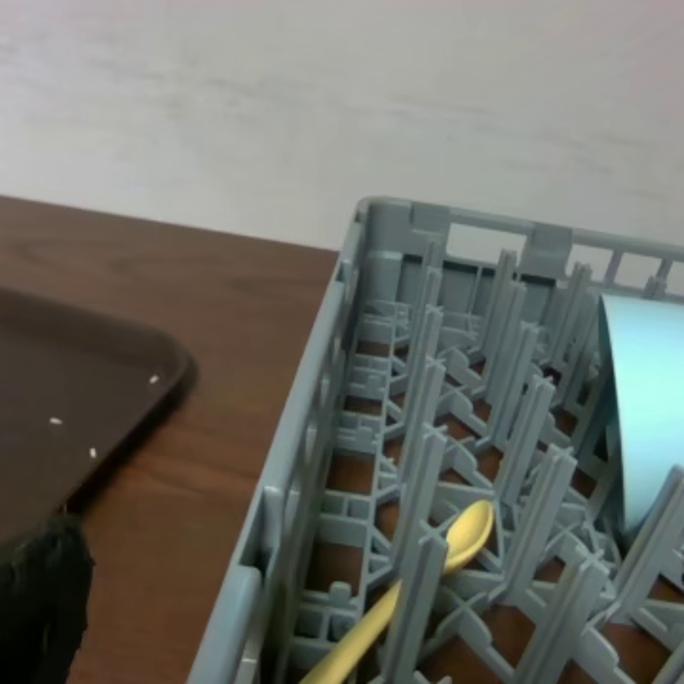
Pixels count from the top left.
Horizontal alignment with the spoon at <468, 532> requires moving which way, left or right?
right
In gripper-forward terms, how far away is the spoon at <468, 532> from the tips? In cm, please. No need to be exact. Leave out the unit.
14
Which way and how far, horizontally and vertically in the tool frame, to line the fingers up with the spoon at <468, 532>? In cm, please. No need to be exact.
4 right; 12 down
